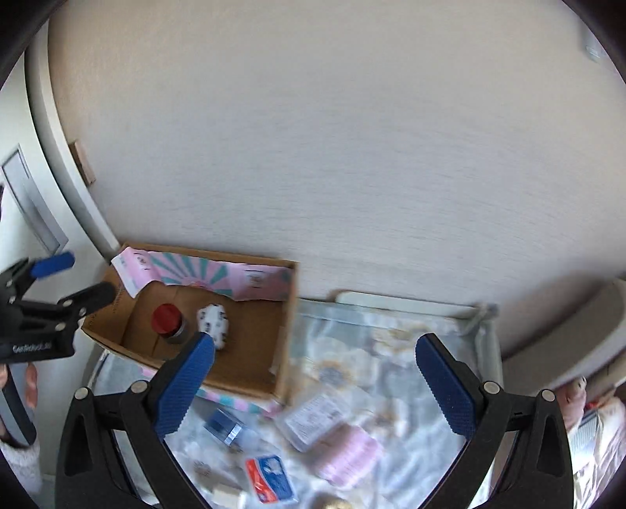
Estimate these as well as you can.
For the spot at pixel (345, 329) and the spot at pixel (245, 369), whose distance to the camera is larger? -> spot at pixel (345, 329)
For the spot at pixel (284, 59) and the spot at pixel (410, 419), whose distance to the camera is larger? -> spot at pixel (410, 419)
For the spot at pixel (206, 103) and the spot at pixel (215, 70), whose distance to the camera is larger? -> spot at pixel (206, 103)
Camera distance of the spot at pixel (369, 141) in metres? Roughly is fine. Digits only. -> 0.20
